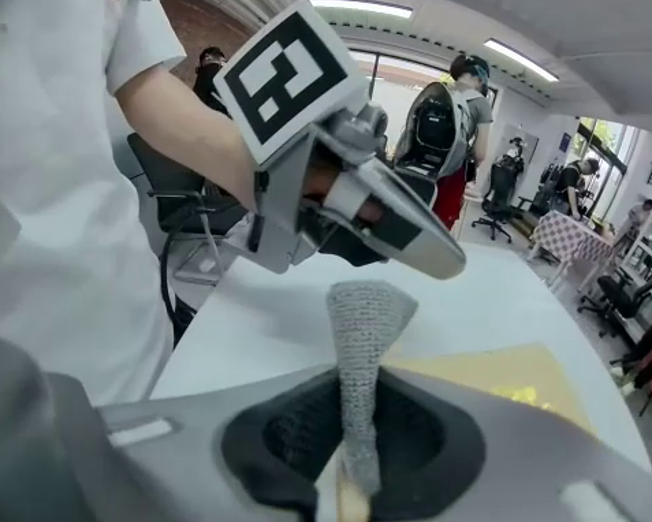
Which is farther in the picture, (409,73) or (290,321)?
(409,73)

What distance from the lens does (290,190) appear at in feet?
0.348

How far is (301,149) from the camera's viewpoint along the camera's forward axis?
3.65 inches

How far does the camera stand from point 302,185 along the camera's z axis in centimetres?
10.3

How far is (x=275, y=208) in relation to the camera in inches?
4.53

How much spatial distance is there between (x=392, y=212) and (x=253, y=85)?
10.3 centimetres

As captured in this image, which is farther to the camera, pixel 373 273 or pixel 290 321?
pixel 373 273

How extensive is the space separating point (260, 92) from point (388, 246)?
11.2cm

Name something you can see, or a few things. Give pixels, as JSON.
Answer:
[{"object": "grey cloth", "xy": [362, 353]}]

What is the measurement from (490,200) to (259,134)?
130.46 inches

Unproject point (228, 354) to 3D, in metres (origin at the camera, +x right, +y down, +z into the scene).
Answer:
(-0.099, 0.092, 0.190)

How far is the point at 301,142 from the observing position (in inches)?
3.58

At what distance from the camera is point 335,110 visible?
0.090 m

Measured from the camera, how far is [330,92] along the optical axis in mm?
77

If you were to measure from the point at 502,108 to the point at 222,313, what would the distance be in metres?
5.093

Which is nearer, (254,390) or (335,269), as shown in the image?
(254,390)

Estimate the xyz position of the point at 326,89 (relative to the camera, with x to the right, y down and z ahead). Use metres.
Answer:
(-0.003, -0.077, 0.077)

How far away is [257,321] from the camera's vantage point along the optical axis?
0.224 meters
